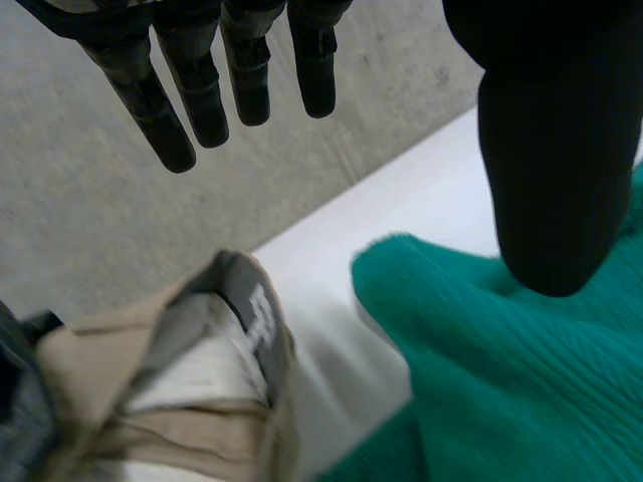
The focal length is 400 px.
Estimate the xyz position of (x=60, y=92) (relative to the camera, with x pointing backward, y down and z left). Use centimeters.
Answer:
(-45.4, -17.6, 30.4)

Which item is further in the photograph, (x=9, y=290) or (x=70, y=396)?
(x=9, y=290)

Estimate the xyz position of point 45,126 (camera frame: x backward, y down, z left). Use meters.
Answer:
(-0.455, -0.138, 0.323)

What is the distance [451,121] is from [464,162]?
0.508 feet

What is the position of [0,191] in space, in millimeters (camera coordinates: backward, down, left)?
(-453, -62, 373)

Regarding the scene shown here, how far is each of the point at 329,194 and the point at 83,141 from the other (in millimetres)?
329

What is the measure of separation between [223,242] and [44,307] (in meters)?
0.24

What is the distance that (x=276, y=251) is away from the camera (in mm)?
537

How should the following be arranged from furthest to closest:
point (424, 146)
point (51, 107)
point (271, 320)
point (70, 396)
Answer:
point (424, 146)
point (51, 107)
point (271, 320)
point (70, 396)

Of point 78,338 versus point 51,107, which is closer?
point 78,338

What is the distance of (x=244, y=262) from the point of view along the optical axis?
0.32 m

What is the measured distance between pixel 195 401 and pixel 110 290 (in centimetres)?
36.9

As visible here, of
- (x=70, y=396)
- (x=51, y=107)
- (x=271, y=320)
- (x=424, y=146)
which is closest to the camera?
(x=70, y=396)

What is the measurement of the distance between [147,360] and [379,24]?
55.1 cm

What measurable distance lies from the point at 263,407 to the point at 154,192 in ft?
1.24

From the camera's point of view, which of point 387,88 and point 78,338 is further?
point 387,88

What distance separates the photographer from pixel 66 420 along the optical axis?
0.19m

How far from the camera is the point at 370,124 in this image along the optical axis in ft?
1.98

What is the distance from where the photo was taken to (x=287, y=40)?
534 mm

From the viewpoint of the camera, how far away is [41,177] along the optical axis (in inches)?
18.28

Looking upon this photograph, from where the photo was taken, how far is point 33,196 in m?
0.47

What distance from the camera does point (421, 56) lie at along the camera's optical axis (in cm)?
61.1

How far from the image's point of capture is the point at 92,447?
0.639 feet
